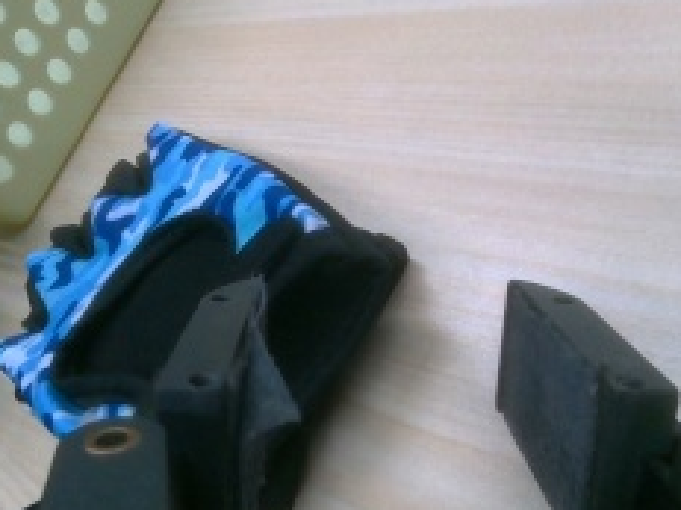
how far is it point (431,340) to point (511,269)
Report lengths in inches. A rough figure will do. 1
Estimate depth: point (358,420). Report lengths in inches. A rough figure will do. 6
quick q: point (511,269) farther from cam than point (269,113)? No
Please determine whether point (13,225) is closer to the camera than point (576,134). No
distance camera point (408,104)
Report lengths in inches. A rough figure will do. 7
